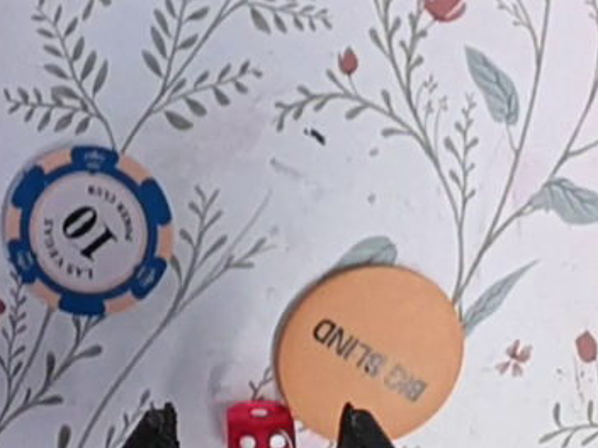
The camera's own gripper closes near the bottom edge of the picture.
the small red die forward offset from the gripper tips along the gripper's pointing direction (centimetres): 1.9
